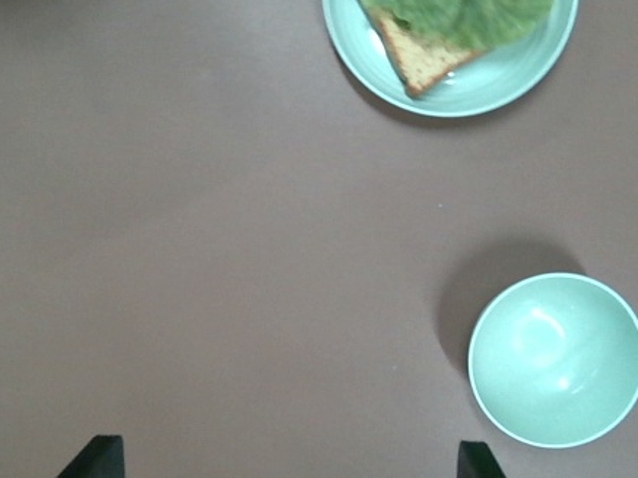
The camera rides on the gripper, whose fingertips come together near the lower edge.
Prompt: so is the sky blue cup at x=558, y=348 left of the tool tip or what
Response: Nope

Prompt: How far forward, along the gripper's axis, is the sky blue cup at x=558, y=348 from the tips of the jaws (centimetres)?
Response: 30.6cm

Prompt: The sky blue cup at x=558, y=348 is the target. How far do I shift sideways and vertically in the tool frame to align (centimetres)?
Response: Right: 20.4cm / down: 4.2cm

